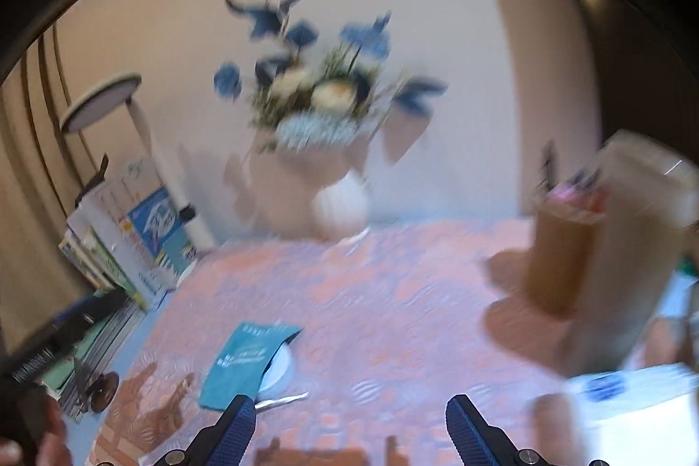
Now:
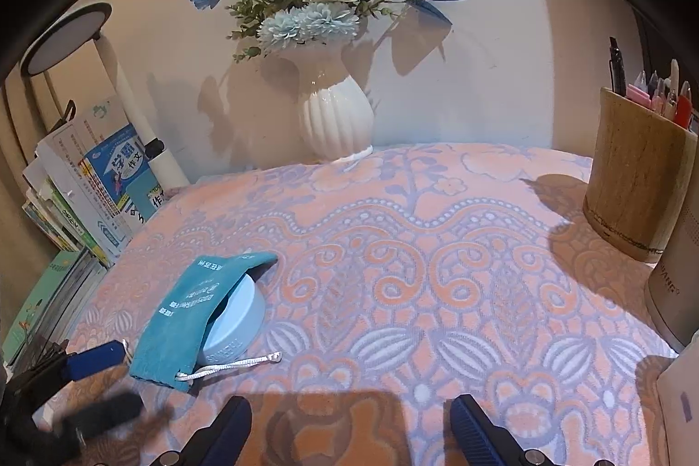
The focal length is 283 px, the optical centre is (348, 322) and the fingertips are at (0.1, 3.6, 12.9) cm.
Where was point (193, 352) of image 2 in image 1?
[253, 393]
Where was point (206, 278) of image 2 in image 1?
[253, 341]
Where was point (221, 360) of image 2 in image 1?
[271, 397]
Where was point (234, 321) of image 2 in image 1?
[278, 374]
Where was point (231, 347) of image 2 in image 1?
[276, 389]
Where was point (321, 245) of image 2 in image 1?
[331, 320]
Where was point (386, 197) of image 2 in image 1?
[377, 281]
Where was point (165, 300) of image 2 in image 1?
[220, 354]
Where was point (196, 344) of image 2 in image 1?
[254, 388]
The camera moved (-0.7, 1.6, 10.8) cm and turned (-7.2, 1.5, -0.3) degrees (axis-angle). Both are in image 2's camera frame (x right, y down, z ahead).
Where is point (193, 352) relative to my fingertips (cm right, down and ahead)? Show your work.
Match in image 1: (253, 393)
Lens distortion: too large to triangulate
Estimated depth ≈ 14.1 cm
Right of the camera ≈ -8.7 cm
Down from the camera ≈ 1.7 cm
From the fingertips = (right, down, depth) - fingertips = (-8.7, 1.7, 14.1) - (0.1, 3.6, 12.9) = (-8.8, -1.9, 1.2) cm
Would the fingertips close on that exact spot? no
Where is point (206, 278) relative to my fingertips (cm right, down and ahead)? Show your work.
Match in image 1: (253, 341)
Lens distortion: too large to triangulate
Estimated depth ≈ 18.9 cm
Right of the camera ≈ -10.5 cm
Down from the camera ≈ -3.3 cm
From the fingertips = (right, down, depth) - fingertips = (-10.5, -3.3, 18.9) - (0.1, 3.6, 12.9) = (-10.6, -6.9, 6.0) cm
Would the fingertips close on that exact spot? no
